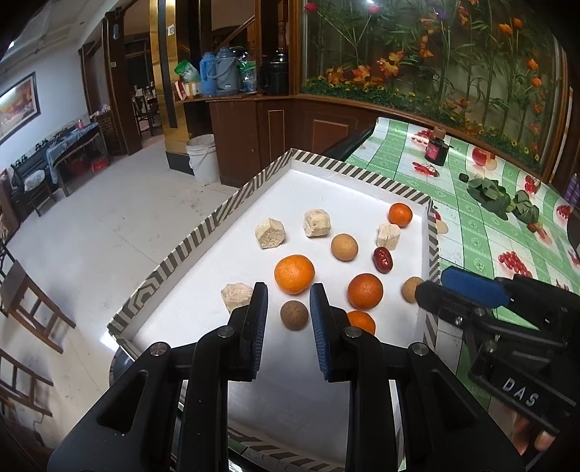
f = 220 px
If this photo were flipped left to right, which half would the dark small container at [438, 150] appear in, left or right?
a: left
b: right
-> a
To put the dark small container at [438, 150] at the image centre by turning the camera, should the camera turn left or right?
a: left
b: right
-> b
